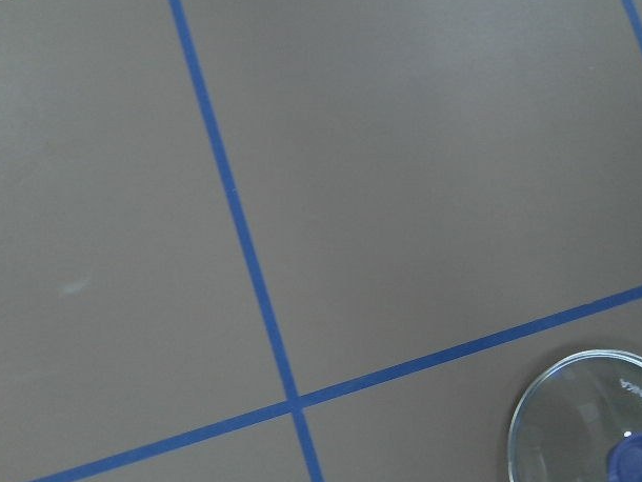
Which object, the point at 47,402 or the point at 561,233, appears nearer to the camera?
the point at 47,402

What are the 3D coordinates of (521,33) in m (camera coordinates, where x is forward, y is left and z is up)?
(0.441, -0.182, 0.189)

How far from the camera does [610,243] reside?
429 millimetres

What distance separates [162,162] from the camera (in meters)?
0.414

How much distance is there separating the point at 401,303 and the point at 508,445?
0.486ft

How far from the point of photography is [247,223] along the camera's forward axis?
41.4 centimetres

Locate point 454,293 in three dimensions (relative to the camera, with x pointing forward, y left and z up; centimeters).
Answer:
(41.8, -11.4, -4.5)

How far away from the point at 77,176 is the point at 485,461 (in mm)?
417

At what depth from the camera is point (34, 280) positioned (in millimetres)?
401

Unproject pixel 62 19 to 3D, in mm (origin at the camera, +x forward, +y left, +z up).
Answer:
(420, 222, 190)

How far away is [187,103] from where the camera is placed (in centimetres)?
41.9

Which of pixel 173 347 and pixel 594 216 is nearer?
pixel 173 347

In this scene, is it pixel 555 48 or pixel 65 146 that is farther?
pixel 555 48

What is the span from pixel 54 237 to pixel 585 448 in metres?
0.478

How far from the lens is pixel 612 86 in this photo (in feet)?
1.448

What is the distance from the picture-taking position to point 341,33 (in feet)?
1.417

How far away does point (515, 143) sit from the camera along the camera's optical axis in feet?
1.417

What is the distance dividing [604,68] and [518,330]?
0.830 ft

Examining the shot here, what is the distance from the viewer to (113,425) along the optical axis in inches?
15.54

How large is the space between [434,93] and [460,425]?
0.944ft

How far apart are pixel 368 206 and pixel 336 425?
0.608ft
